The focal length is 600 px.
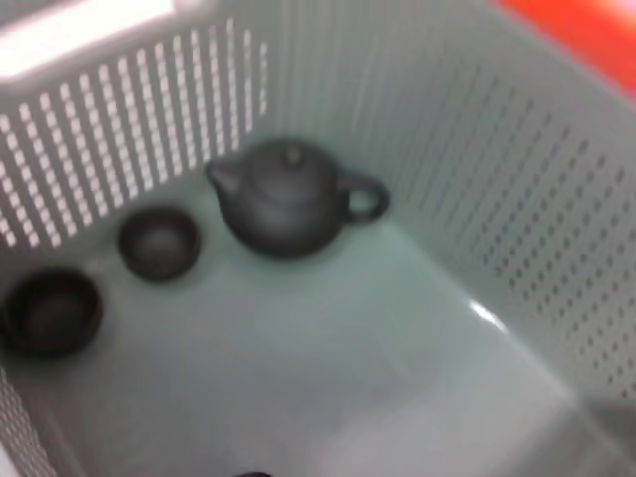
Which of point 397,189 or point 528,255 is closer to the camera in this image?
point 528,255

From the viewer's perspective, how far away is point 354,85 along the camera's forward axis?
0.350 meters

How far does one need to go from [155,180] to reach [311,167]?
91 mm

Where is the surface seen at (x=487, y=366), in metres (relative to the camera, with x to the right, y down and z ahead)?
(0.095, 0.073, 0.352)

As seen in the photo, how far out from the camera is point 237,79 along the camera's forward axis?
340mm

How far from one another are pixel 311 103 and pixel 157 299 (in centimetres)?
15.1

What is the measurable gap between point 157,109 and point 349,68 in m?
0.109

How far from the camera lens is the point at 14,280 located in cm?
32.2

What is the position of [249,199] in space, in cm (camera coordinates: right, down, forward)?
(-4.3, -2.4, 34.5)

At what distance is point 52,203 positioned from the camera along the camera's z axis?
0.310m

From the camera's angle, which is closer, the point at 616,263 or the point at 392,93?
the point at 616,263

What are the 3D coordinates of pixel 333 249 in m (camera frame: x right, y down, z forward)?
(0.006, 0.005, 0.383)

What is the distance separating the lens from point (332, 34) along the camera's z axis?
0.332 m

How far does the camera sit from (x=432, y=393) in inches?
13.36

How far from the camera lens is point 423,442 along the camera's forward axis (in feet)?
1.061

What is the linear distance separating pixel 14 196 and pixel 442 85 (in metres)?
0.216

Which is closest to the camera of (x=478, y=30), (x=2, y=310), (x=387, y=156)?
(x=478, y=30)

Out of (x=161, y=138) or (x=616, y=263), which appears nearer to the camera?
(x=616, y=263)

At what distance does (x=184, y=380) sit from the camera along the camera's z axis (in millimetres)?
327

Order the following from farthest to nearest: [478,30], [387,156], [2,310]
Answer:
[387,156], [2,310], [478,30]

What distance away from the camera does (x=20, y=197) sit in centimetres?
29.4

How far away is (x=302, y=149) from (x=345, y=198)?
4.2 centimetres

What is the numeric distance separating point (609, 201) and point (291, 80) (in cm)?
19.0
